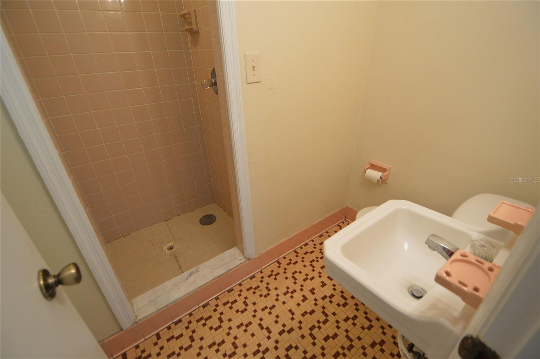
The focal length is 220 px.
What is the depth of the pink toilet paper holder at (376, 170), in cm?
159.8
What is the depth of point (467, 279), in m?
0.42
